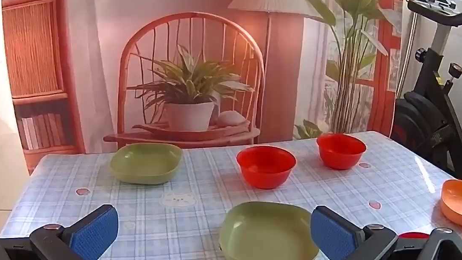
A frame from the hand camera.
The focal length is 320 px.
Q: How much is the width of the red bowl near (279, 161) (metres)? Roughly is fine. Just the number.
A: 0.10
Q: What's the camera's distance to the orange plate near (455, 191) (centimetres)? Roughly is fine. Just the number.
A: 50
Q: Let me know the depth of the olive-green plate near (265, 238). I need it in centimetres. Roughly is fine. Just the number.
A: 45
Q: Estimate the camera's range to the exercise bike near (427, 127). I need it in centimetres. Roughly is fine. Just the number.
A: 90
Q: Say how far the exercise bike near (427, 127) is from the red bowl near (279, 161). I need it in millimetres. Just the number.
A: 659
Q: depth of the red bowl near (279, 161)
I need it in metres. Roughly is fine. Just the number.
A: 0.61
